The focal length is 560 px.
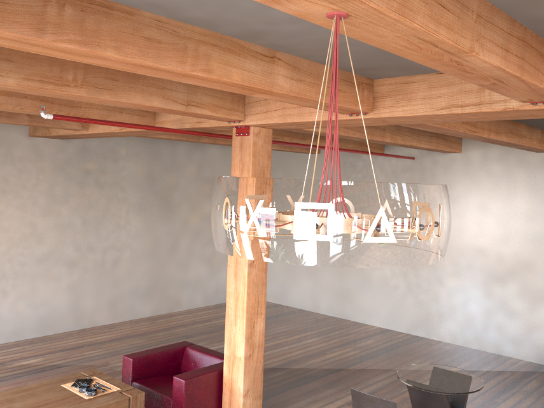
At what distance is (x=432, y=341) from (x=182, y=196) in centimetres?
521

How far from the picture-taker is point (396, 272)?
32.6 ft

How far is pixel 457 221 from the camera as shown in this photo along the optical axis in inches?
360

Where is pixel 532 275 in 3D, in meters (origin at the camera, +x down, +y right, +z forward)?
(1.08, 3.90, 8.35)

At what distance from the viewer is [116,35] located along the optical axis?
2760 millimetres

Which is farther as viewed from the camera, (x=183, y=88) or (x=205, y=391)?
(x=205, y=391)

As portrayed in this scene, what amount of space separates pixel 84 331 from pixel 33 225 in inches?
75.7

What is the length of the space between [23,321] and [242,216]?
822 centimetres

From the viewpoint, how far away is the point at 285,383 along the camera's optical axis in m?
7.23

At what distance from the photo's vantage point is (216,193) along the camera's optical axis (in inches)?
71.1

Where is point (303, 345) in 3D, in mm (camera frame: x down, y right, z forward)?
(2207, 492, 8921)

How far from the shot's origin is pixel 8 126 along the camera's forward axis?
8.42m

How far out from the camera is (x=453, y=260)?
9.20 meters

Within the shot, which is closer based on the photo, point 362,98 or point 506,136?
point 362,98

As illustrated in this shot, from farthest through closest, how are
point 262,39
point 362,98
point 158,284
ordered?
point 158,284 > point 362,98 > point 262,39

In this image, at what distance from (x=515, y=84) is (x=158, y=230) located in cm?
829

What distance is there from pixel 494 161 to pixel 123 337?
646 centimetres

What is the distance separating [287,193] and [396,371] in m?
6.86

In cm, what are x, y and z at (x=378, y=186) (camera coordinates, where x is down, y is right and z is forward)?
(-5, 30, 155)

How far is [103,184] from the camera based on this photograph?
961cm

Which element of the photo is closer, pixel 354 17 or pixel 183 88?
pixel 354 17

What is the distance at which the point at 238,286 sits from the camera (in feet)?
18.7

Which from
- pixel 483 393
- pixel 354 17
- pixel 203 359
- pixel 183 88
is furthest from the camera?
pixel 483 393
